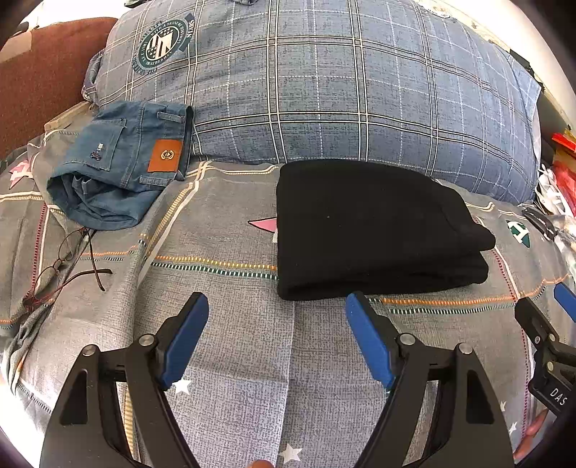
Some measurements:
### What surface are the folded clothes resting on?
They are on a seat-like surface draped with a grey cloth that has stars and coloured stitching.

### What depth would a depth sensor at the camera report for the plaid pillow at <324, 90>? Roughly is fine.
The z-distance from the camera to the plaid pillow at <324, 90> is 12 in.

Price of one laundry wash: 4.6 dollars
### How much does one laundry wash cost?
One laundry wash costs 4.6 dollars.

### Kindly provide the distance between the point at <230, 360> and the folded black pants at <367, 230>. Roughly is fine.
The direct distance between the point at <230, 360> and the folded black pants at <367, 230> works out to 5 in.

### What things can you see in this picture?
There is a folded black cloth item, a folded denim item, a plaid cushion, a patterned grey cover, a dark cable and some gripper parts.

### What is the direct line distance between the surface at <229, 256> and the plaid pillow at <324, 90>? Roughly is fine.
The distance from the surface at <229, 256> to the plaid pillow at <324, 90> is 12 in.

### is the point at <230, 360> closer than 9 in to the camera
Return a boolean.
True

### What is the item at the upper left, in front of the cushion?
A folded blue denim garment

